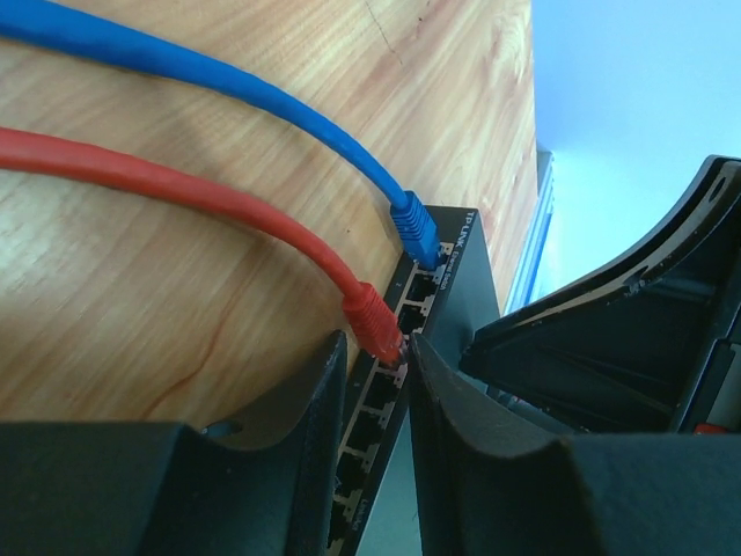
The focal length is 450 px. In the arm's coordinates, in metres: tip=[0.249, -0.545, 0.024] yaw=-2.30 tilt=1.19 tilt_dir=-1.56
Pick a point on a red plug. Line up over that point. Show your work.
Red plug: at (372, 319)
Where the gripper would land: (374, 343)
Gap right in the picture ≈ -0.006 m
Gap up in the picture ≈ 0.010 m
Picture right, in the arm's axes = (cos(yaw), sin(yaw)) = (cos(-2.30), sin(-2.30)) = (-0.666, -0.746)
Picture up, in the arm's axes = (-sin(yaw), cos(yaw)) = (0.746, -0.666)
Move = gap right × picture right + gap up × picture up = -0.006 × (-0.666, -0.746) + 0.010 × (0.746, -0.666) = (0.011, -0.002) m
Target = tip + move = (0.249, -0.545) + (0.011, -0.002) = (0.260, -0.547) m
Length of the move = √(0.011² + (-0.002)²) = 0.011 m
Lined up to begin with (within 0.02 m)? 0.011 < 0.02, so yes
